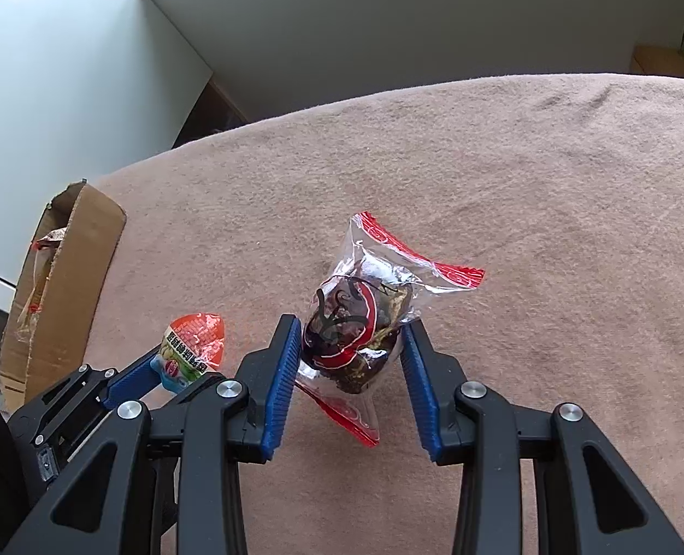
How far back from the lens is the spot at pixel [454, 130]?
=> 0.178 m
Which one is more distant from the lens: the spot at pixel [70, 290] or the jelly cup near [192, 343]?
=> the spot at pixel [70, 290]
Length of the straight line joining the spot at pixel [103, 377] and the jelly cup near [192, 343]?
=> 0.063 m
